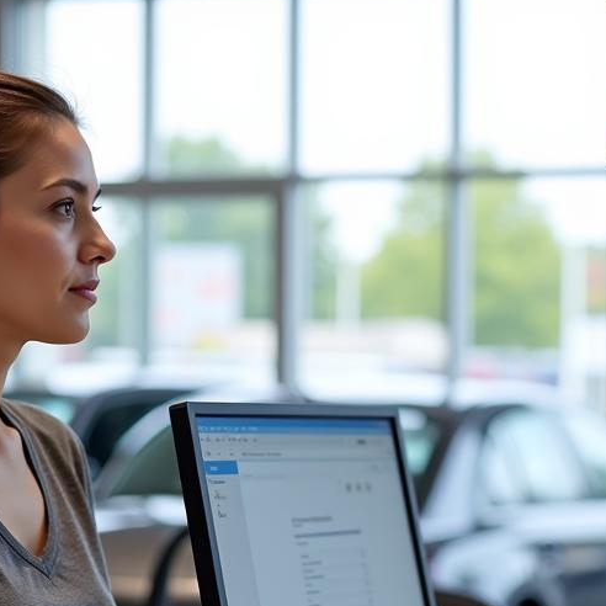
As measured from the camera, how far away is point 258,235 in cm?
1130

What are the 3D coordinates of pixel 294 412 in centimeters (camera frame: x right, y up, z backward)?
(-1, -13, -233)

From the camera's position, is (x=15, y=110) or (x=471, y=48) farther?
(x=471, y=48)

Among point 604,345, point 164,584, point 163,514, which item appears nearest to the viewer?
point 164,584

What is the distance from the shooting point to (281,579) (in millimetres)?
2202

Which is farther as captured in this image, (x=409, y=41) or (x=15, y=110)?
(x=409, y=41)

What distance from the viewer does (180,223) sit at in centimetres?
1150

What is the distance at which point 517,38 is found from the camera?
10.7m

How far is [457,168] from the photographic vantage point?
35.5 ft

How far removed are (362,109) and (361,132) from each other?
135 mm

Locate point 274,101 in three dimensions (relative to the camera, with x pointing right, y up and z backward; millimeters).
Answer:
(-170, 1184, -11198)

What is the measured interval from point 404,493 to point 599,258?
8.30 metres

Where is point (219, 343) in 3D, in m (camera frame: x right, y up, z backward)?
(-0.50, -0.24, -11.41)

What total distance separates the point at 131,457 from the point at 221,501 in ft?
14.9

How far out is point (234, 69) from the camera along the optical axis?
11.2 m

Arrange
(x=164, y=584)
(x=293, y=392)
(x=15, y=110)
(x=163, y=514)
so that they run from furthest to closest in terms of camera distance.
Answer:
1. (x=293, y=392)
2. (x=163, y=514)
3. (x=164, y=584)
4. (x=15, y=110)

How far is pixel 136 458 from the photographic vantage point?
21.7 feet

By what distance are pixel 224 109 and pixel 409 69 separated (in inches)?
45.6

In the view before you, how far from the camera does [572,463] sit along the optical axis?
24.5 ft

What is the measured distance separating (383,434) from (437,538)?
12.4 ft

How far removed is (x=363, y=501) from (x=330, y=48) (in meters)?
8.81

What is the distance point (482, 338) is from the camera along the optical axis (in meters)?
10.9
